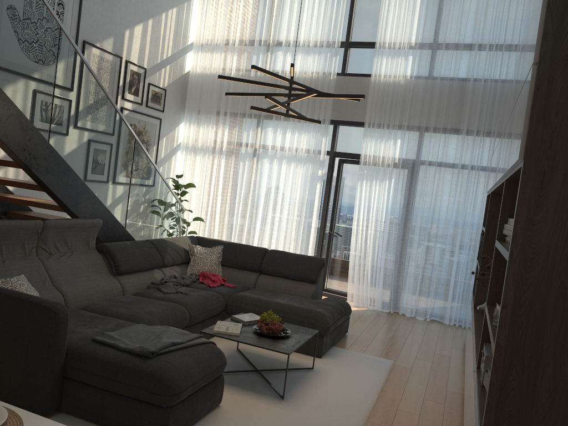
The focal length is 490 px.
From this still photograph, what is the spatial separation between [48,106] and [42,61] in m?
0.34

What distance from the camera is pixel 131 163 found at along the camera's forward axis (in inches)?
191

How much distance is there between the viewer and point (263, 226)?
7.11 m

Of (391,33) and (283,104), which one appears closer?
(283,104)

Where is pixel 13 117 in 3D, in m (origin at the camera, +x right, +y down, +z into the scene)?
(-1.93, -0.68, 3.51)

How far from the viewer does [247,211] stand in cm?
730

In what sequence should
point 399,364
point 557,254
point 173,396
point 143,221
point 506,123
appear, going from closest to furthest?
point 557,254 < point 173,396 < point 506,123 < point 399,364 < point 143,221

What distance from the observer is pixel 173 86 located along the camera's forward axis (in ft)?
23.9

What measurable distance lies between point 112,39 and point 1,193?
7.67 ft

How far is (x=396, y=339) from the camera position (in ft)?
17.3

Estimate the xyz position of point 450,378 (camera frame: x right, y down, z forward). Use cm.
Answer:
(145, 144, 428)

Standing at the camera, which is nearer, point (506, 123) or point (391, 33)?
point (506, 123)

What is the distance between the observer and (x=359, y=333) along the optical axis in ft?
17.5

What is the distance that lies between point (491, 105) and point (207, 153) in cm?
398

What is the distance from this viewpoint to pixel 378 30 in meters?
6.55

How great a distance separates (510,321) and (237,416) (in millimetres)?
1809

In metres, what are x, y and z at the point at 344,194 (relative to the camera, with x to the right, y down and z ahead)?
(0.87, -0.27, 7.14)

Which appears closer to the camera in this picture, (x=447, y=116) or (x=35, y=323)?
(x=35, y=323)

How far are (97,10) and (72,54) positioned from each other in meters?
2.06

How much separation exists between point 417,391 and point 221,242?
8.87 ft

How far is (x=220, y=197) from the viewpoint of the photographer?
24.0 ft

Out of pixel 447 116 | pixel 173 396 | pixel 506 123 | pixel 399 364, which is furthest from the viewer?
pixel 447 116

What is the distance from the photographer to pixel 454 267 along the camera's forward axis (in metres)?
6.14
